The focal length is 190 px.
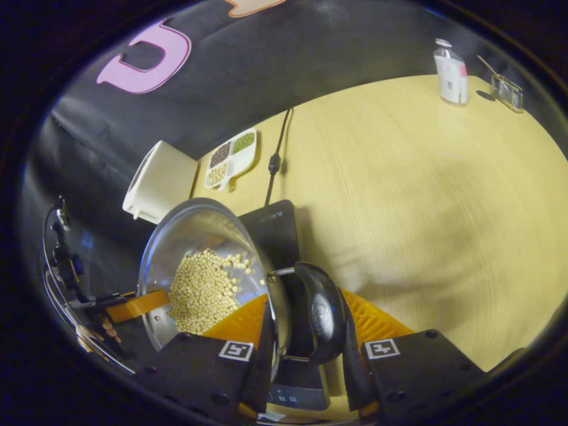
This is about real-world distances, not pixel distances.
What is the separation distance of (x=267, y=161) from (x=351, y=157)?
0.582 feet

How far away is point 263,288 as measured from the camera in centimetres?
19.8

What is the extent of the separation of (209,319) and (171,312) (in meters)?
0.092

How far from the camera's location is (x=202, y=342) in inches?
2.57

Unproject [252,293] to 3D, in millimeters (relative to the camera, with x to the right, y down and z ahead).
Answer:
(-39, 106, 206)

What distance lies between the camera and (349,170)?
277 mm

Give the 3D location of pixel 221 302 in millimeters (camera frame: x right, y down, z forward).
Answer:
(-87, 133, 220)

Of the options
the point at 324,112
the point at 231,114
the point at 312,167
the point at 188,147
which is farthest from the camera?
the point at 188,147

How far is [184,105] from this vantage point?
1.221ft

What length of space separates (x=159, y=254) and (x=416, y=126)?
1.650ft

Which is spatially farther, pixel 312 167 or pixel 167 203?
pixel 167 203

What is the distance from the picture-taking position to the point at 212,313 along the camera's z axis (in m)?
0.221

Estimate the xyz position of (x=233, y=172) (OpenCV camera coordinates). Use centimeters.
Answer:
(-11.5, -10.3, 41.2)

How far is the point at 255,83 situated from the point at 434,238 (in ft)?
1.584

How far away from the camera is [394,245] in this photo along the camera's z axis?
200 millimetres

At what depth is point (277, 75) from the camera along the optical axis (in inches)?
12.96

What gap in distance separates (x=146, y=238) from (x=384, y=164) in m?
0.786

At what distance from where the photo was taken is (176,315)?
0.240m

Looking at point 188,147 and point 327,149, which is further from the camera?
point 188,147

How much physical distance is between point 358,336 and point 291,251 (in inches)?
5.70

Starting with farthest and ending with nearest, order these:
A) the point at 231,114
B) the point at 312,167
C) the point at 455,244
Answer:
the point at 231,114
the point at 312,167
the point at 455,244

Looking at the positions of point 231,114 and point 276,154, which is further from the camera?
point 231,114

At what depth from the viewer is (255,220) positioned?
26.3cm
